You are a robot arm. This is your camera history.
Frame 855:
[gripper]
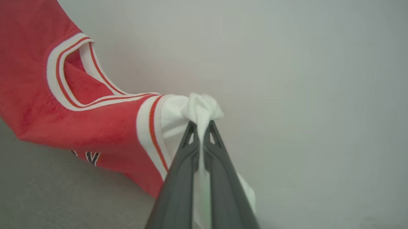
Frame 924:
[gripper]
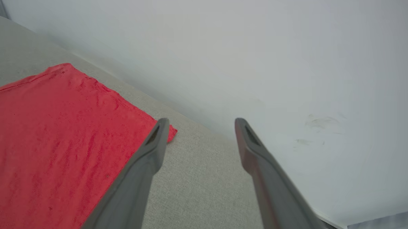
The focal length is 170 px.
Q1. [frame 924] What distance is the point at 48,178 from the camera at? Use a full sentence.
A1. The camera is separated from the point at 48,178 by 24.1 cm.

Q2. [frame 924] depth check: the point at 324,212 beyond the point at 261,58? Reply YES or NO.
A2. YES

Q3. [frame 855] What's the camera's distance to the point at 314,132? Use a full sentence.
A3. The distance between the lens and the point at 314,132 is 30.5 cm.

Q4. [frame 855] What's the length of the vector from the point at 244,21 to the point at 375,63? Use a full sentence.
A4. A straight line from the point at 244,21 to the point at 375,63 would be 19.7 cm long.

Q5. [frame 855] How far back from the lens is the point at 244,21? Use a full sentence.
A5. The point at 244,21 sits 25.5 cm from the camera.

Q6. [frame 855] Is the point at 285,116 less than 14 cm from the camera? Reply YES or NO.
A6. NO

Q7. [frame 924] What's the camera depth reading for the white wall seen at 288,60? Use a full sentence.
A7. The z-distance from the camera to the white wall seen at 288,60 is 43.7 cm.

